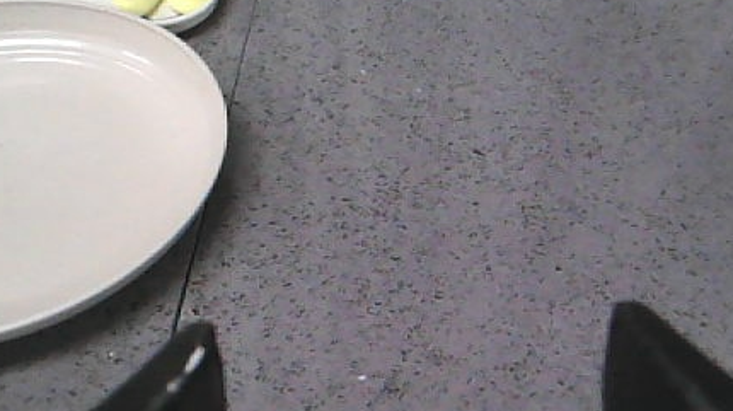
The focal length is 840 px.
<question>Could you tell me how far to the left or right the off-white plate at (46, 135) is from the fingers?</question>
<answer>left: 6.7 in</answer>
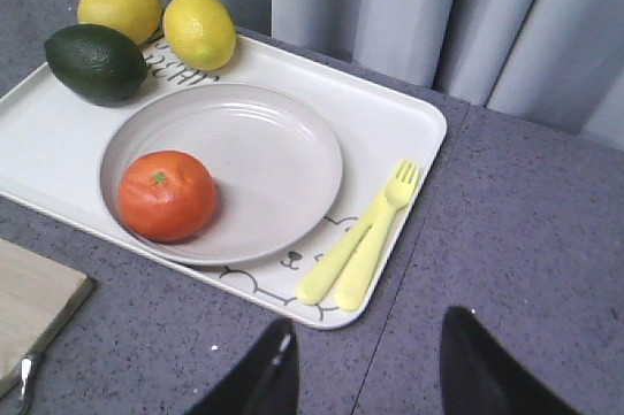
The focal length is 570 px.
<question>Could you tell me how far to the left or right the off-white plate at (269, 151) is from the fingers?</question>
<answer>left: 3.7 in</answer>
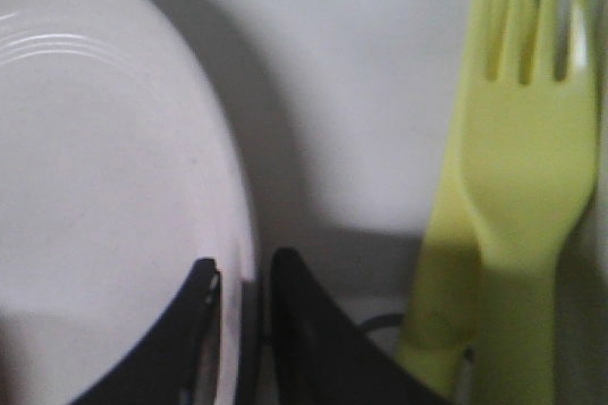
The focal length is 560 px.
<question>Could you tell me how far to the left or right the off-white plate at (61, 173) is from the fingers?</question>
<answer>left: 2.2 in</answer>
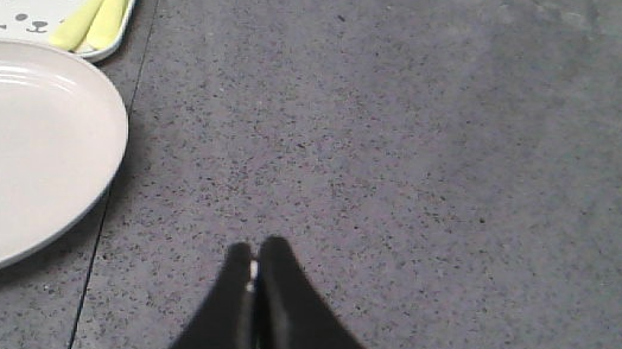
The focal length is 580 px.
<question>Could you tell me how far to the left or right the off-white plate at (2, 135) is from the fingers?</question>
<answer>left: 6.8 in</answer>
